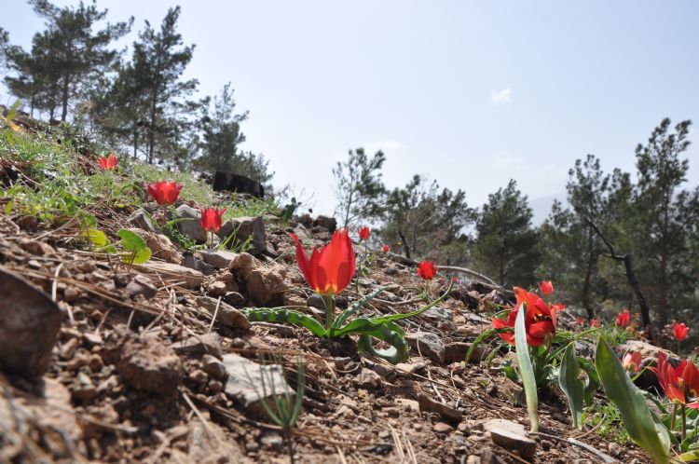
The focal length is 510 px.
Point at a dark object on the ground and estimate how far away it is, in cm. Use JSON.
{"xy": [236, 184], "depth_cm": 218.2}
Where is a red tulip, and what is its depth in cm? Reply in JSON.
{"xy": [532, 320], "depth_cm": 61.3}
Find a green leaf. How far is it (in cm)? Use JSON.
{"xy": [527, 367], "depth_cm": 54.4}
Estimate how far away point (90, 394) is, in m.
0.334
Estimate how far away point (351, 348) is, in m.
0.598
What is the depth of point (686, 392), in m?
0.584
